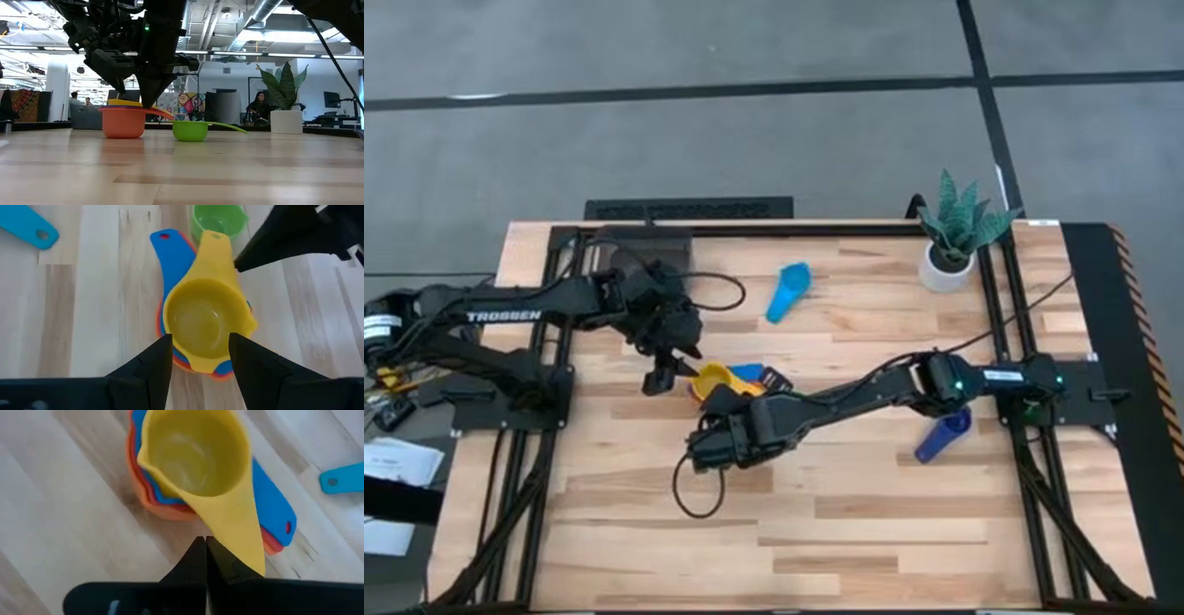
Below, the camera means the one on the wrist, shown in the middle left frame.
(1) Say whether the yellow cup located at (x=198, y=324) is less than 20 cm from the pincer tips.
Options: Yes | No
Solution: Yes
